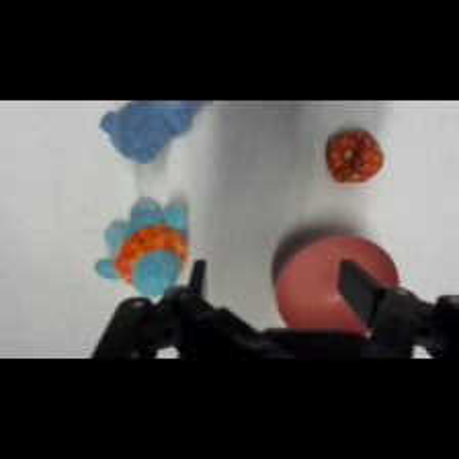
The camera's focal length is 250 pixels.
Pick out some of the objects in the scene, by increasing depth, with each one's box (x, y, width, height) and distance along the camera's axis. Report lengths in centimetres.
- blue teddy bear: [100, 100, 105, 64]; 29.8 cm
- blue orange turtle plush: [94, 199, 95, 98]; 33.2 cm
- pink bowl: [277, 236, 123, 98]; 42.2 cm

